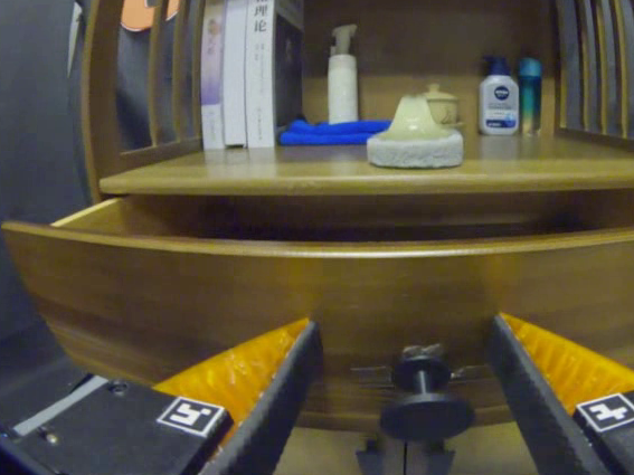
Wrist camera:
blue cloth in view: yes
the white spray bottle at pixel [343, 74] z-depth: 18.5 in
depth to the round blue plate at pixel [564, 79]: no round blue plate in this image
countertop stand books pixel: [255, 60]
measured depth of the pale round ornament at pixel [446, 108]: 16.9 in
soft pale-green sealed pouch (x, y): no soft pale-green sealed pouch in this image
